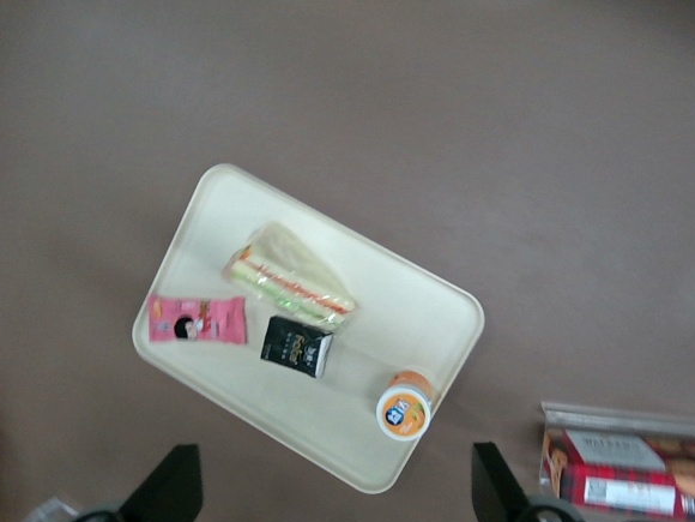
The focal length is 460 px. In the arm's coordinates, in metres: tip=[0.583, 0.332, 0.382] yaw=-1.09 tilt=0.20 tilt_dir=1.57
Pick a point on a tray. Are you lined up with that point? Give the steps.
Tray: at (414, 323)
Going straight down, the gripper lands at: (423, 323)
Error right in the image: about -0.011 m
Error up in the image: about 0.000 m
Image right, in the arm's axes = (cos(yaw), sin(yaw)) = (cos(-1.09), sin(-1.09)) = (0.462, -0.887)
Image up, in the arm's axes = (-sin(yaw), cos(yaw)) = (0.887, 0.462)
Move = error right * image right + error up * image up = -0.011 * (0.462, -0.887) + 0.000 * (0.887, 0.462) = (-0.005, 0.010) m
New position = tip + move = (0.583, 0.332) + (-0.005, 0.010) = (0.578, 0.342) m
Length of the move = sqrt((-0.005)^2 + 0.010^2) = 0.011 m
Lined up (within 0.02 m)? 0.011 < 0.02, so yes
